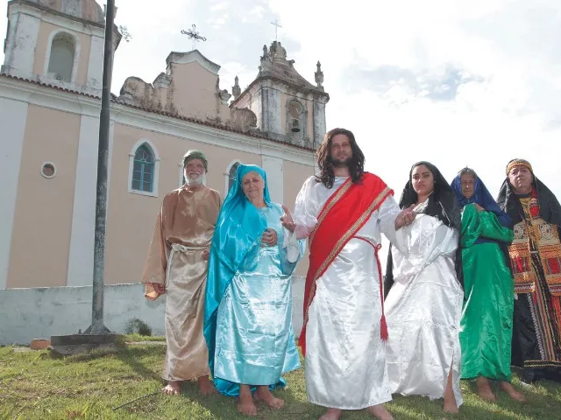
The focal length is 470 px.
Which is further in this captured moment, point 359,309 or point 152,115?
point 152,115

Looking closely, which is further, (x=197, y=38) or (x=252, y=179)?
(x=197, y=38)

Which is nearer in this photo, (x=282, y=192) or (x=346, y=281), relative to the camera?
(x=346, y=281)

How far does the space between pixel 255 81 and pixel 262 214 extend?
1580cm

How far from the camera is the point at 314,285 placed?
11.2ft

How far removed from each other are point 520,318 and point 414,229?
5.50ft

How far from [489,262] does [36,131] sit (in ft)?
42.3

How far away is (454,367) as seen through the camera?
358cm

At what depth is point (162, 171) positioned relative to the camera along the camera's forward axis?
15.1 meters

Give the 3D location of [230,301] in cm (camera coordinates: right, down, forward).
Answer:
(-39, 71, 370)

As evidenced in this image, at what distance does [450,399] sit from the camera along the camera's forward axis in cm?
348

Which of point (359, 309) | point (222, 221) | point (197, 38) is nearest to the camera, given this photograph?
point (359, 309)

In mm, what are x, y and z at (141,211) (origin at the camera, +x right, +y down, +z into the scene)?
(-4147, 40, 14413)

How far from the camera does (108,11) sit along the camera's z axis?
24.4ft

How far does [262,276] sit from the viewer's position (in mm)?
3698

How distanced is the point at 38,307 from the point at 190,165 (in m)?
5.31

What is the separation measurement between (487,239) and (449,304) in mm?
886

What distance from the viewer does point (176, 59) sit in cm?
1677

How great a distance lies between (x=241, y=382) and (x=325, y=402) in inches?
26.2

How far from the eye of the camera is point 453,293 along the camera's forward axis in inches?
148

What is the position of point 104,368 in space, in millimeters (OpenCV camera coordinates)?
(-1759, 1596, 4849)

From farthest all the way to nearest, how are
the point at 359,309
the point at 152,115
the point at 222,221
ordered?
1. the point at 152,115
2. the point at 222,221
3. the point at 359,309

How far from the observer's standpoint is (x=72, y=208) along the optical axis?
1327 centimetres
